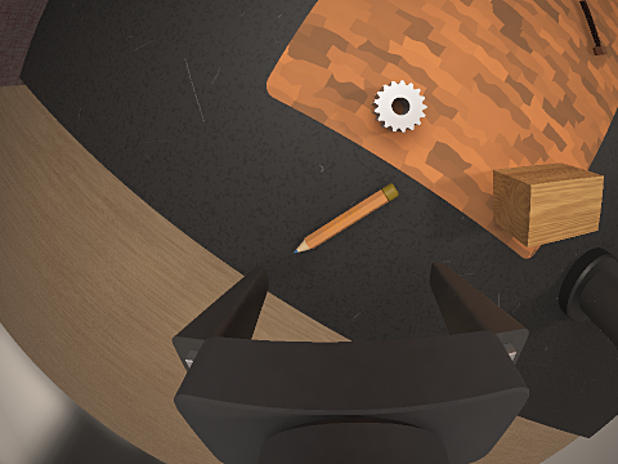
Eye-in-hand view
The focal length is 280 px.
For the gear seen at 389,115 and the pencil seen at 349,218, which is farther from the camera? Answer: The pencil
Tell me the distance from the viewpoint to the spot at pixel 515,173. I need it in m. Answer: 0.164 m
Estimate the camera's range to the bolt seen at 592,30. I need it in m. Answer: 0.109 m
